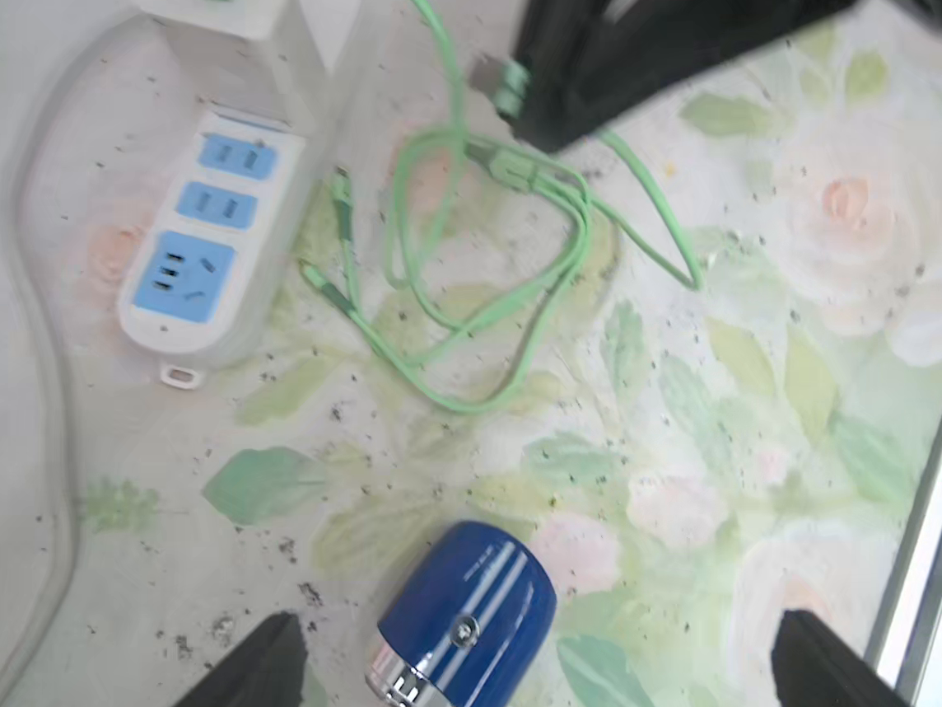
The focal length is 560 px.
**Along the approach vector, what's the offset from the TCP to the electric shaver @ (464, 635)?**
73 millimeters.

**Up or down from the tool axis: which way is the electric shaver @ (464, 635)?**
Down.

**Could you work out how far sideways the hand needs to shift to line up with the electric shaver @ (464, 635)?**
30 millimeters left.

